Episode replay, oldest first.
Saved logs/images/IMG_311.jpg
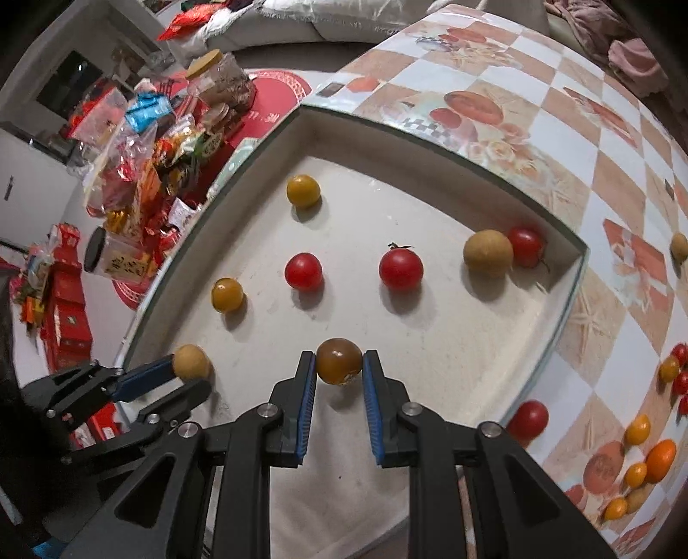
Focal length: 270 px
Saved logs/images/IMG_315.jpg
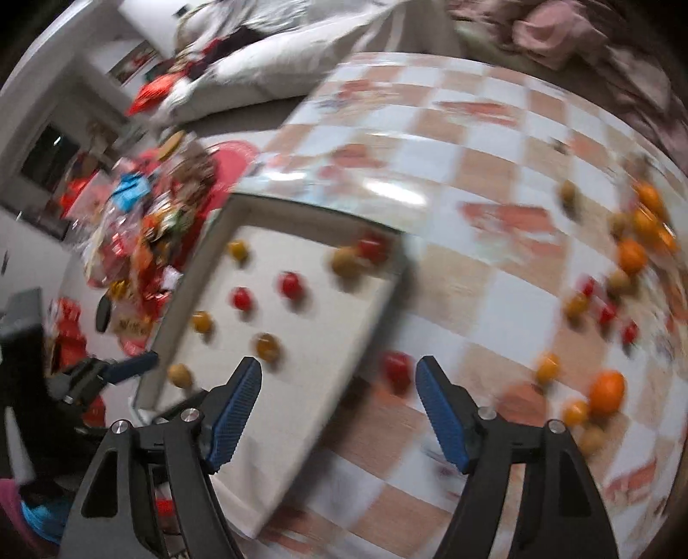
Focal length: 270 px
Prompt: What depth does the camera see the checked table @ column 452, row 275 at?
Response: ~20 centimetres.

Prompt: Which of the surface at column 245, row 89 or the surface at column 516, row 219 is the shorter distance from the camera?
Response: The surface at column 516, row 219.

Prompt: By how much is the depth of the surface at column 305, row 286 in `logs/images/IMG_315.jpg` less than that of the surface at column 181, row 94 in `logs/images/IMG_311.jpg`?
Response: 32 centimetres.

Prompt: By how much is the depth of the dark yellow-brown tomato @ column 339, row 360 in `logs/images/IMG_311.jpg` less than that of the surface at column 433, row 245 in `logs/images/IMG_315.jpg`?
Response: 9 centimetres.

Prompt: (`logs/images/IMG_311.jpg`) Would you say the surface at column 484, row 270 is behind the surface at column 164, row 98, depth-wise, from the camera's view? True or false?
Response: False.

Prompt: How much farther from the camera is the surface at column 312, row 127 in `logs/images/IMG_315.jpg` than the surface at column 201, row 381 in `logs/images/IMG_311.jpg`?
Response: 17 centimetres.

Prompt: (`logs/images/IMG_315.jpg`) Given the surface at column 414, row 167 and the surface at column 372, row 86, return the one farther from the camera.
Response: The surface at column 372, row 86.

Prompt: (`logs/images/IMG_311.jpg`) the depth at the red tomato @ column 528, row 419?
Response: ~10 centimetres.

